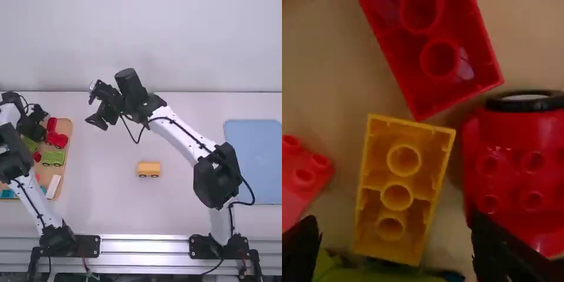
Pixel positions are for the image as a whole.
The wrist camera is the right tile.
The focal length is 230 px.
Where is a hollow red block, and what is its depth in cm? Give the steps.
Position in the image: (439, 56)
Endpoints: (387, 61), (482, 18)
Apparent span = √((482 - 387)² + (61 - 18)²) = 104 px
True span ≈ 3.3 cm
Distance = focal length · true span / apparent span = 230 · 3.3 / 104 = 7.3 cm
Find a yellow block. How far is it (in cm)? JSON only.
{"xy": [404, 161], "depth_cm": 9.1}
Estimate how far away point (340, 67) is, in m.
0.100
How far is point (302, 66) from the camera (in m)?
0.102
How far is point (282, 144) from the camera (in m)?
0.103
